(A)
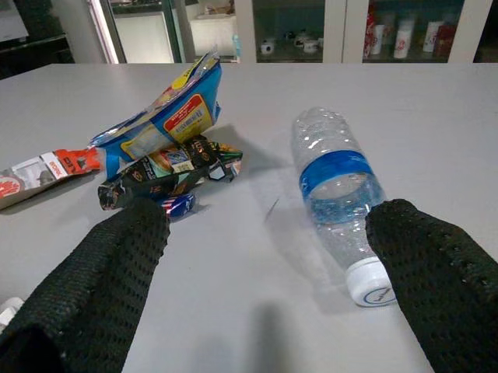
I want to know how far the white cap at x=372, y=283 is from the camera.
15.8 cm.
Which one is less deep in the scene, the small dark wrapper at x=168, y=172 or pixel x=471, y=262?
Pixel x=471, y=262.
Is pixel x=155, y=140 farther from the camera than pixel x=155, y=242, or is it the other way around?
Pixel x=155, y=140.
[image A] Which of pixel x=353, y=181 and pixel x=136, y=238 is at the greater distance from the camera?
Pixel x=353, y=181.
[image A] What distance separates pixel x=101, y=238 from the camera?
7.2 cm.
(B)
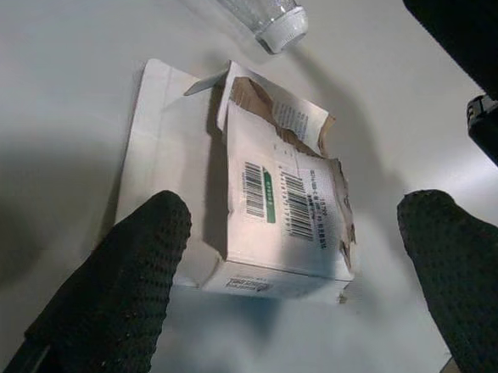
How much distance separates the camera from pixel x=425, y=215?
8.5 cm.
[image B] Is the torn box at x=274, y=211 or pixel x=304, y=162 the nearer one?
The torn box at x=274, y=211.
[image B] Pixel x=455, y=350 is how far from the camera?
7.0 cm.
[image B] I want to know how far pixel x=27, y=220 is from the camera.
10.7 cm.
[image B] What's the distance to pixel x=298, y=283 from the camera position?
12.7 cm.
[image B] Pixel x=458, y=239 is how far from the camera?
7.3 cm.
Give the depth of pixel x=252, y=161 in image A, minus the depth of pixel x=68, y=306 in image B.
25.0 cm.
